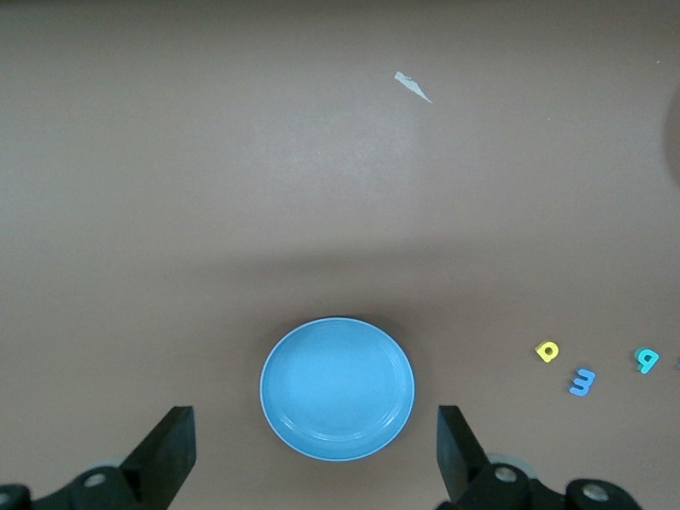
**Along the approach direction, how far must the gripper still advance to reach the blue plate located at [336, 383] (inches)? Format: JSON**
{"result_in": 14.6}

